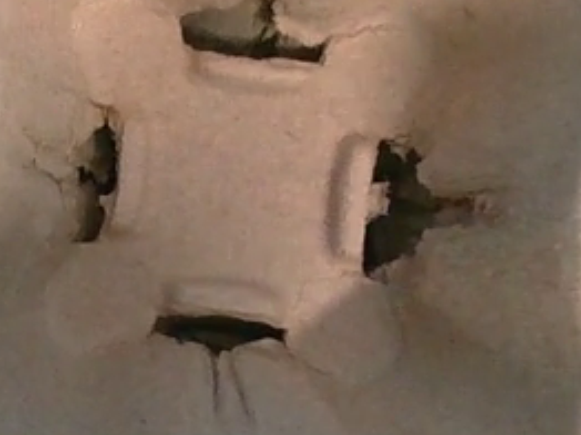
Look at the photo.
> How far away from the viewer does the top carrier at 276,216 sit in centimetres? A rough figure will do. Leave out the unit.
14
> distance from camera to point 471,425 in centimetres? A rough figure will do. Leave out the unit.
11
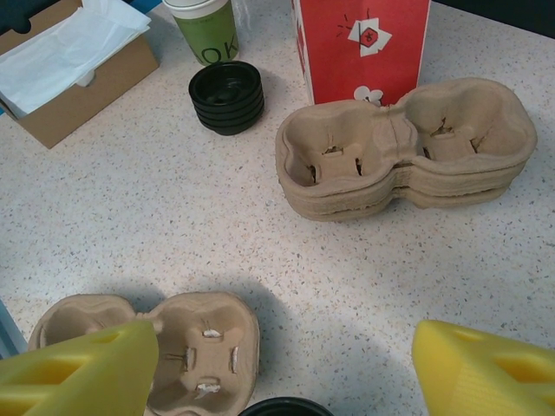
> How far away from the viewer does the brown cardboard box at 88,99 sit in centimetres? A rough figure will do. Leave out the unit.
48
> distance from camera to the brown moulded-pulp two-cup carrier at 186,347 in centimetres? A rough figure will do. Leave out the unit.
32
